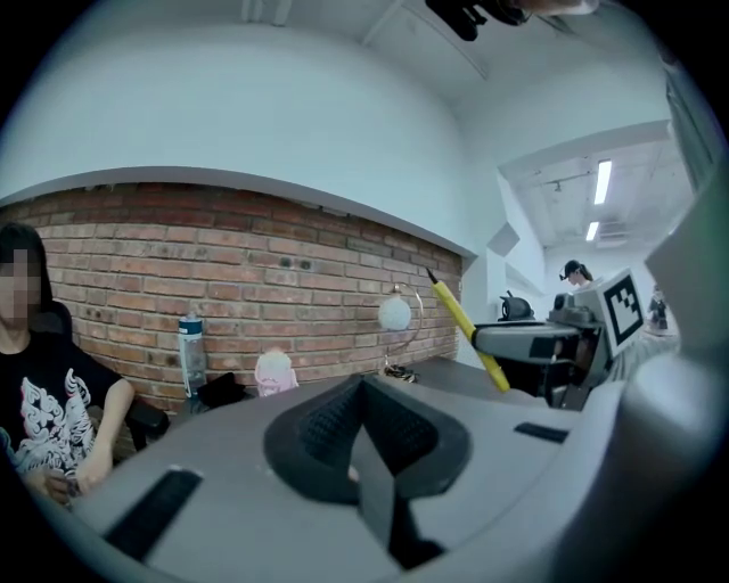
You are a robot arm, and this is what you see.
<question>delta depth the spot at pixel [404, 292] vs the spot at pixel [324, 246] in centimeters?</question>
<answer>roughly 20.9 centimeters</answer>
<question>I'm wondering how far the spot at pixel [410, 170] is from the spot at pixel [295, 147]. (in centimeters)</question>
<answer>roughly 53.1 centimeters</answer>
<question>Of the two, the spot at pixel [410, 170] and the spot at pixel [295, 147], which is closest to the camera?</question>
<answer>the spot at pixel [295, 147]</answer>
